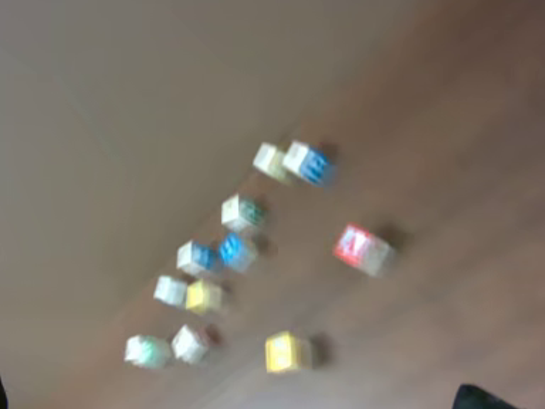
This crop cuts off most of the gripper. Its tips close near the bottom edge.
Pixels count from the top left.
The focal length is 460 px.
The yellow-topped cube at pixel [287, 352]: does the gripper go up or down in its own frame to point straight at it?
Down
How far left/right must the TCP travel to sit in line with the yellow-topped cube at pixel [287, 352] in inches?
Right: 2.0 in
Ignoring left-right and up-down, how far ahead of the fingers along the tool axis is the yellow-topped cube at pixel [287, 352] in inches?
10.2 in
